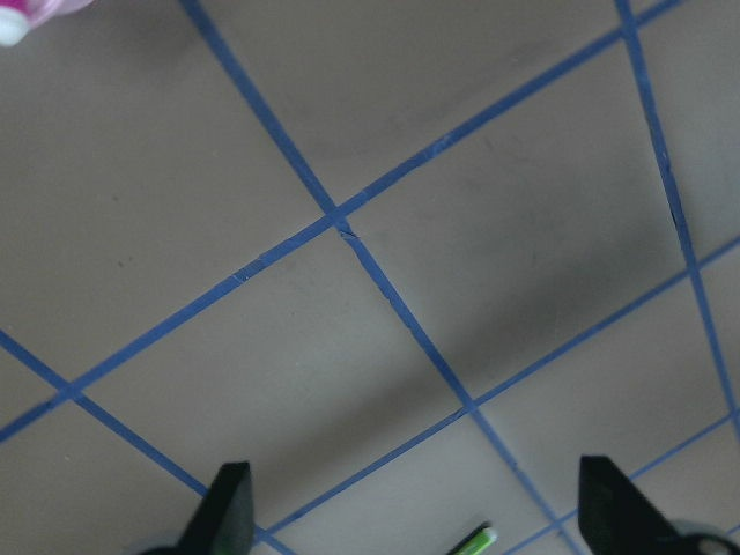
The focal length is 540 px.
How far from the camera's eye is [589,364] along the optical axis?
518 mm

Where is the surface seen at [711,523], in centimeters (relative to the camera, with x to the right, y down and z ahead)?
(45.2, 32.8, 71.1)

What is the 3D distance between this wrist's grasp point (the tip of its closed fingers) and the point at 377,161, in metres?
0.256

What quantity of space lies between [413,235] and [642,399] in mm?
332

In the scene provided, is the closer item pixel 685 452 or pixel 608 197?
pixel 608 197

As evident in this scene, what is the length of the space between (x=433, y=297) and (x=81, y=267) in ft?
0.851

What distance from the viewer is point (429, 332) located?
0.456 meters

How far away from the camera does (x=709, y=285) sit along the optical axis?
0.503 metres

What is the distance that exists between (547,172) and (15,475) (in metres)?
0.485

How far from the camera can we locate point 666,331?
52.0 cm

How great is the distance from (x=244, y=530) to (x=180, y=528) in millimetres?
425

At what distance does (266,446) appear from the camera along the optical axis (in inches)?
18.72

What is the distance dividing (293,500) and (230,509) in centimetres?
42.4

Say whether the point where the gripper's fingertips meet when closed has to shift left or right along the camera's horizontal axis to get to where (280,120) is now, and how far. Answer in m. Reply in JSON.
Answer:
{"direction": "left", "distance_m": 0.071}

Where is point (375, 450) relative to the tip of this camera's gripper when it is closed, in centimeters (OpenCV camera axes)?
(-0.9, 10.6, 34.8)

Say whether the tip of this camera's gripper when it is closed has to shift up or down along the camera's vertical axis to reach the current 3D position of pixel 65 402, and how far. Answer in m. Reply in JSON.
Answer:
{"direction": "down", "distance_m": 0.038}

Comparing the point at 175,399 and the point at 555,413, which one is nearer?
the point at 175,399

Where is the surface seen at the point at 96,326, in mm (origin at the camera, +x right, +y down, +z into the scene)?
(-198, 35, 387)

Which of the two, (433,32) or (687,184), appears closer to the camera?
(433,32)

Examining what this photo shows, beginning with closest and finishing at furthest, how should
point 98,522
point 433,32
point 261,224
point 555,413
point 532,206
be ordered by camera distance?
point 433,32 < point 261,224 < point 532,206 < point 98,522 < point 555,413

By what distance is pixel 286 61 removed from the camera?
332mm

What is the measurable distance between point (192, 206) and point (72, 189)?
7.3 centimetres

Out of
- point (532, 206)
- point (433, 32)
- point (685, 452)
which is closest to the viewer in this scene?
point (433, 32)

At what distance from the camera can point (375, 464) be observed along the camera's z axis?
0.517 metres

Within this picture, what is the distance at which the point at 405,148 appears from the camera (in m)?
0.375

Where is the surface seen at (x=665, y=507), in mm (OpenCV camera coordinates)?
(364, 285, 665)

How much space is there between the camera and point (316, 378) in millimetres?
452
